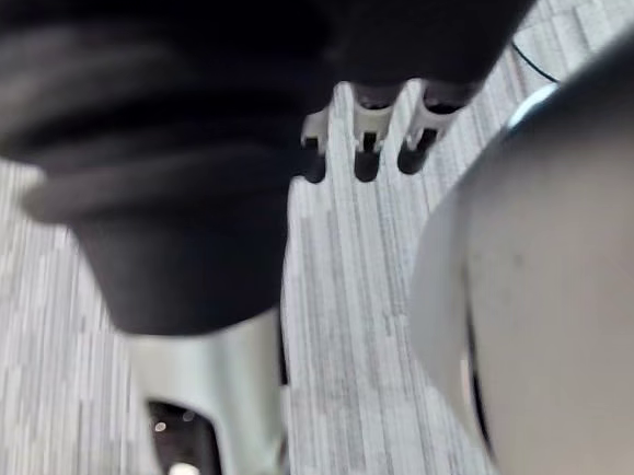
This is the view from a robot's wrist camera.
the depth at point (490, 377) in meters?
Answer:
Roughly 0.121 m from the viewpoint.
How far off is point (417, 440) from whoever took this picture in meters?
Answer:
0.515 m, roughly.
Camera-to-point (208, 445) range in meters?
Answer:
It's about 0.059 m away.
